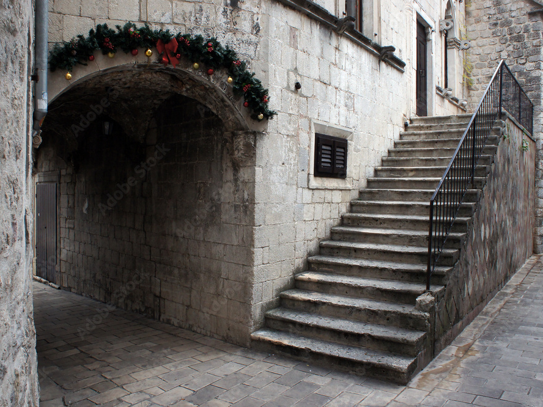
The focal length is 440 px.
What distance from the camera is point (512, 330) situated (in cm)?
496

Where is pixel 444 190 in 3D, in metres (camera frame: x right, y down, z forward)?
(1.87, -0.14, 4.73)

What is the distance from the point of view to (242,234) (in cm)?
472

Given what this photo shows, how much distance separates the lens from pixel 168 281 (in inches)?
221

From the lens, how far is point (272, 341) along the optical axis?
14.4 feet

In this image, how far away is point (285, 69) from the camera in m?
4.99

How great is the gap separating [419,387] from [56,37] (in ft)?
13.3

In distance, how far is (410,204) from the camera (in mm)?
5766

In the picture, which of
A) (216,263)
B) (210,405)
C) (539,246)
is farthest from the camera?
(539,246)

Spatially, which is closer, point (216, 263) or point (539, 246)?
point (216, 263)

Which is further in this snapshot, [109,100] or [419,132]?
[419,132]

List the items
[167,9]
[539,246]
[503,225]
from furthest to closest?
[539,246], [503,225], [167,9]

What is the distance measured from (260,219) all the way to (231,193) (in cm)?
47

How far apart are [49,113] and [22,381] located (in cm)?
523

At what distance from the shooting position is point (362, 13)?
7.25m

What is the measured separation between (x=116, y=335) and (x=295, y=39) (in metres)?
4.10

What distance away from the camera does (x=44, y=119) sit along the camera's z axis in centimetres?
659

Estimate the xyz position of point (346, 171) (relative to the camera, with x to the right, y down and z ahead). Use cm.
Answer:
(104, -45, 607)

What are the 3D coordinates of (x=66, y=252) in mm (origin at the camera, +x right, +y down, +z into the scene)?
(-3771, 905, 7968)

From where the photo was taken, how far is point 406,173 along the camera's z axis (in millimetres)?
6619

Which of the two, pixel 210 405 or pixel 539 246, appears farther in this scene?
pixel 539 246

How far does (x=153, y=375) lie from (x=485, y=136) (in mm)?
5290

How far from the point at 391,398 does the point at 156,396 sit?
1877 mm
